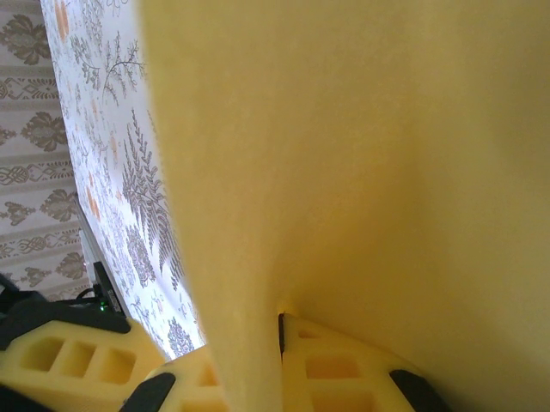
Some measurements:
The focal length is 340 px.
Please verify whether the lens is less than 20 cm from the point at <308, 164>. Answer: Yes.
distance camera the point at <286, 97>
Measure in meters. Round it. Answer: It's about 0.07 m away.
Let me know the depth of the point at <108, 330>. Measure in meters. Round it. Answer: 0.12 m or so.
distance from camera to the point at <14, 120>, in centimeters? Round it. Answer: Close to 54 cm.
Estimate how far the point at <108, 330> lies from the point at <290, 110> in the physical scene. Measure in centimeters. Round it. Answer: Somewhere around 10 cm.
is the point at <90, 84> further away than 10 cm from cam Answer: Yes.
